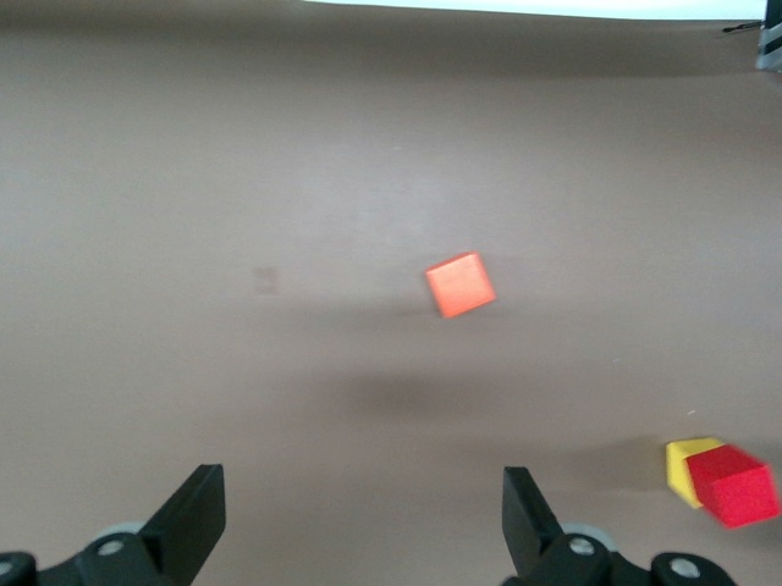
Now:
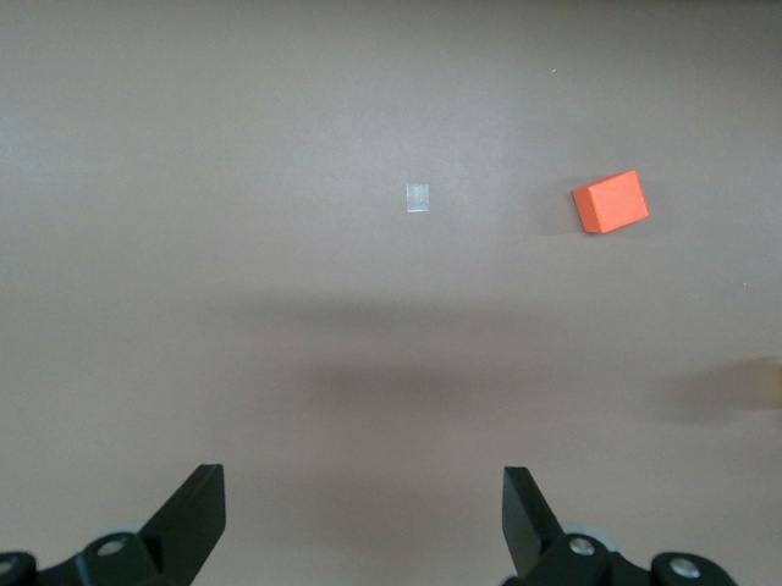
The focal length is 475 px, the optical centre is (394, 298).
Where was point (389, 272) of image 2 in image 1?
[242, 357]
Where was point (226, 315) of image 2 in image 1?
[78, 404]
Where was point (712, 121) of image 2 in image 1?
[569, 193]
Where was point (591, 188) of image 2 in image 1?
[433, 271]
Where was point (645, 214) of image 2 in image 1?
[492, 297]
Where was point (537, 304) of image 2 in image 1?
[399, 386]
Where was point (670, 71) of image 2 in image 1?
[520, 144]
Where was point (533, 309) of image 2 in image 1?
[395, 392]
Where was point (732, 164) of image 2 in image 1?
[593, 236]
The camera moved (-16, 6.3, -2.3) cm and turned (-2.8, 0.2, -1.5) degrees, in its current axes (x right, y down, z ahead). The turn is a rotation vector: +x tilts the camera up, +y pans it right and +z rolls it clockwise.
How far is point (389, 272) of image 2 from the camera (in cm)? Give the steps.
In image 1: (242, 357)
Lens distortion: small
With the camera's turn undone = (242, 357) rotated by (2.8, -0.2, 1.5) degrees = (240, 330)
Disparity in x = 240 − 389 = -149 px
Pixels from centre = 240 − 394 = -154 px
Depth = (focal length × move right − pixels from centre × move ahead) ÷ disparity = (475 × (-16) − (-154) × (-2.3)) ÷ (-149) = (-7600 − 354.2) ÷ (-149) = -7954.2 ÷ (-149) = 53.4 cm
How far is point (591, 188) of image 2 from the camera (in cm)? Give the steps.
In image 1: (433, 271)
Lens distortion: small
With the camera's turn undone = (433, 271) rotated by (2.8, -0.2, 1.5) degrees = (432, 249)
Disparity in x = 432 − 591 = -159 px
Pixels from centre = 432 − 394 = 38 px
Depth = (focal length × move right − pixels from centre × move ahead) ÷ disparity = (475 × (-16) − 38 × (-2.3)) ÷ (-159) = (-7600 − (-87.4)) ÷ (-159) = -7512.6 ÷ (-159) = 47.2 cm
